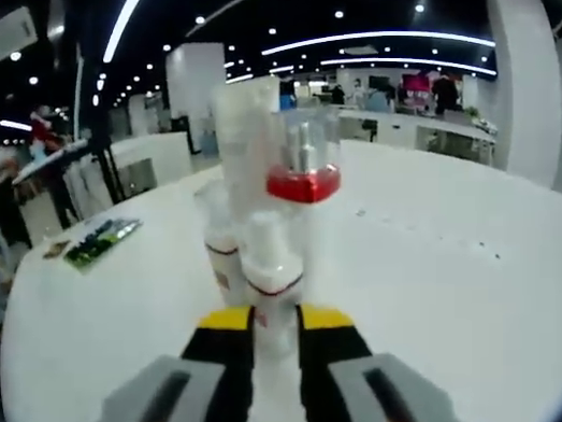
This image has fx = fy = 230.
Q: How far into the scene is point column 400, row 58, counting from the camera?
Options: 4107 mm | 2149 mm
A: 4107 mm
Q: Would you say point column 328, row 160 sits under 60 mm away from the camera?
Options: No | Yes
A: No
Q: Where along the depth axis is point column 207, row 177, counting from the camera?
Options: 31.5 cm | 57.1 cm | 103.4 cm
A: 57.1 cm
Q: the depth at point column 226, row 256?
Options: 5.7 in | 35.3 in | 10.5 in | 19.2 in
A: 5.7 in
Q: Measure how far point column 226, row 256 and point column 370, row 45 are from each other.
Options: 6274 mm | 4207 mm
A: 6274 mm
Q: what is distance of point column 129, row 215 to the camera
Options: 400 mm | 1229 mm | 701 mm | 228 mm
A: 400 mm
